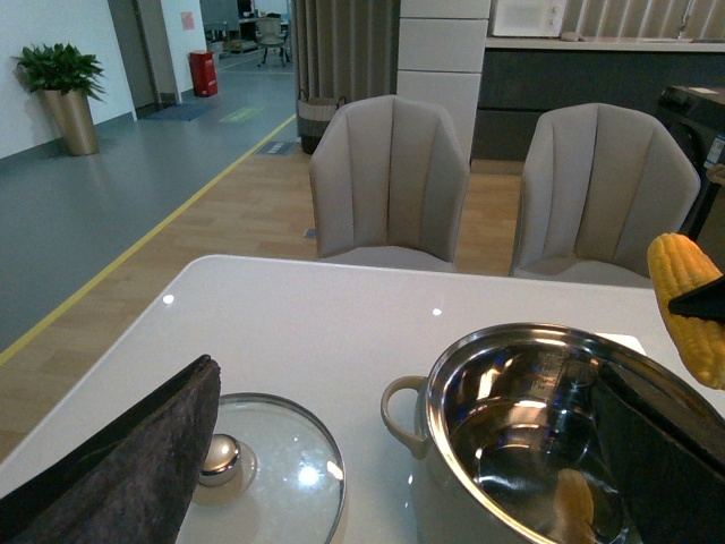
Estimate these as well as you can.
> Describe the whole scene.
A white table holds a large open pot with a piece of corn inside, and a glass lid lies beside it while a dark gripper holds another corn cob at the right. Two padded light grey chairs stand behind the table, with cabinets and a counter beyond them. To the left, a grey floor with a yellow line leads past a potted plant and a red bin towards an office area.
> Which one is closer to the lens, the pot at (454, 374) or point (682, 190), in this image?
the pot at (454, 374)
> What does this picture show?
A robot's-eye view of a white table with a shiny pot, its glass lid and a yellow corn cob held in the air by a dark gripper.
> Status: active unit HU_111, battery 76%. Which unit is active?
The active unit is HU_111.
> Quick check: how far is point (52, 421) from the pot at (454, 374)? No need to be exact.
approx. 479 mm
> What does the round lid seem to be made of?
Clear glass with a metal rim
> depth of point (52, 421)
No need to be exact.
approx. 538 mm
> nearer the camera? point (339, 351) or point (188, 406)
point (188, 406)
